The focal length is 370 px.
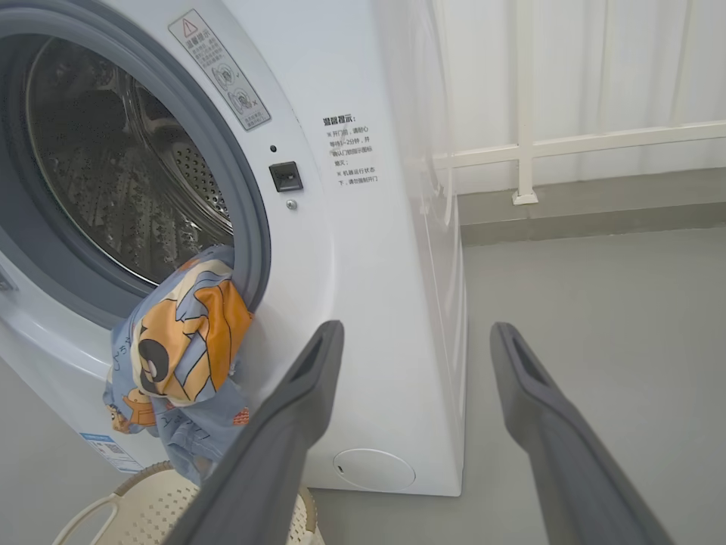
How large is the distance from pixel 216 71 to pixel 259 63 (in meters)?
0.035

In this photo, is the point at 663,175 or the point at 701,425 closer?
the point at 701,425

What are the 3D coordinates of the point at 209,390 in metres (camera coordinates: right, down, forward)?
(-0.130, 0.102, 0.336)

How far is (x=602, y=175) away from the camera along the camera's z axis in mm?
932

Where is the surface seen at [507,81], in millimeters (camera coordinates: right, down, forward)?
(338, -445, 826)

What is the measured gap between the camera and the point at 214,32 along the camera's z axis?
24.3 cm

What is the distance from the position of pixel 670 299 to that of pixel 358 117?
70.2 centimetres

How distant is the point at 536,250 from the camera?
841 millimetres

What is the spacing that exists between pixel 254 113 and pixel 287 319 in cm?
18.5

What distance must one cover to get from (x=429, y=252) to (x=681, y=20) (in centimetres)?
89.3

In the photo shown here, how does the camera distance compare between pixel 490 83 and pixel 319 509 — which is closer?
pixel 319 509

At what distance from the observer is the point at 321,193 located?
283mm

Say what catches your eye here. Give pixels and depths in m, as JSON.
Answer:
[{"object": "white railing", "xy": [641, 136], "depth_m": 0.796}]

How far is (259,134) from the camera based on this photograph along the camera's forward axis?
0.274 m

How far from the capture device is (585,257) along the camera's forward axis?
77.4 centimetres

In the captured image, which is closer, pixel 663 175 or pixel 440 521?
pixel 440 521

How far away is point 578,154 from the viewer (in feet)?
3.001

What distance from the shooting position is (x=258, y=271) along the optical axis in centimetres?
34.1
